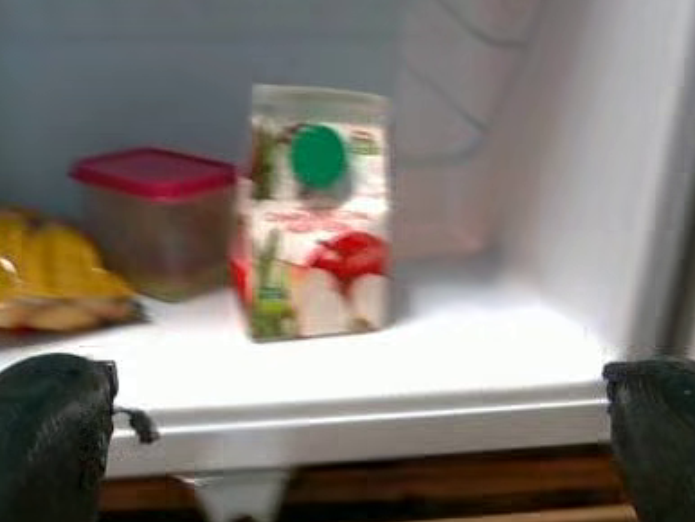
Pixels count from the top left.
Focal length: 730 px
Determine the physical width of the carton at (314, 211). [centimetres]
About 7.2 centimetres, judging by the image.

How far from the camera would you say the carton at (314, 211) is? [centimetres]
Approximately 34.3 centimetres.

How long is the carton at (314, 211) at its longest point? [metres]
Probably 0.119 metres.

